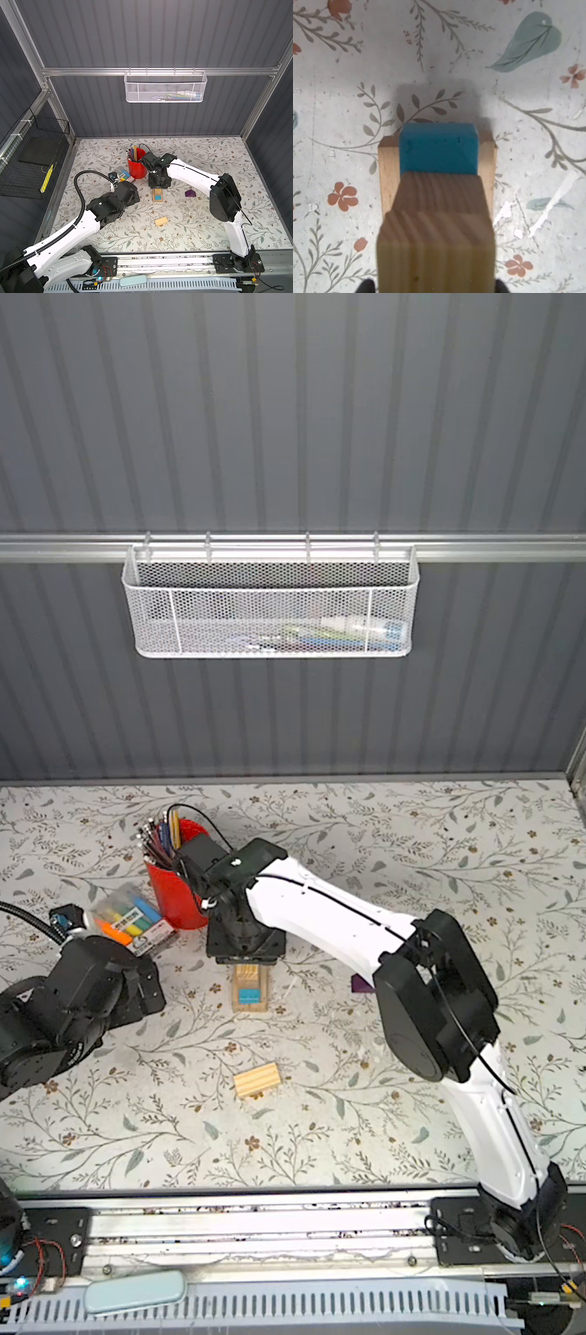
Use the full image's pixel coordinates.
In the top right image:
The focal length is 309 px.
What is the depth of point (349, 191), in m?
0.170
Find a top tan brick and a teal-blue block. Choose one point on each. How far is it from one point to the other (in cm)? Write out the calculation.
Top tan brick: pixel (435, 266), depth ≈ 7.6 cm
Teal-blue block: pixel (437, 147), depth ≈ 11.3 cm
Offset in the image plane ≈ 2.4 cm
Depth offset = 11.3 - 7.6 = 3.7 cm
Distance = √(offset in the image plane² + depth offset²) = √(2.4² + 3.7²) = 4.4 cm
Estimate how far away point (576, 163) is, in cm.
15.7
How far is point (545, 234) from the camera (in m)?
0.168
